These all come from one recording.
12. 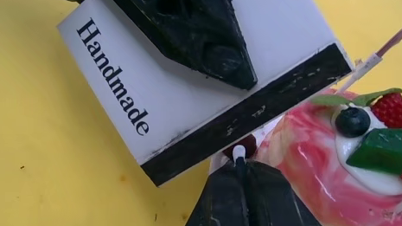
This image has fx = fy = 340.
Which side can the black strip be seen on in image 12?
right

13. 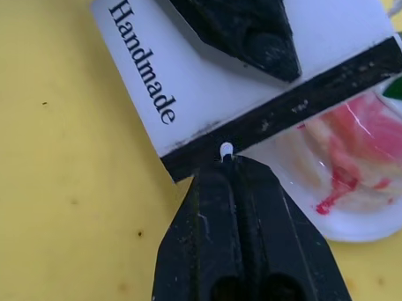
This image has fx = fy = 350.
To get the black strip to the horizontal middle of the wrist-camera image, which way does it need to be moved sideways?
left

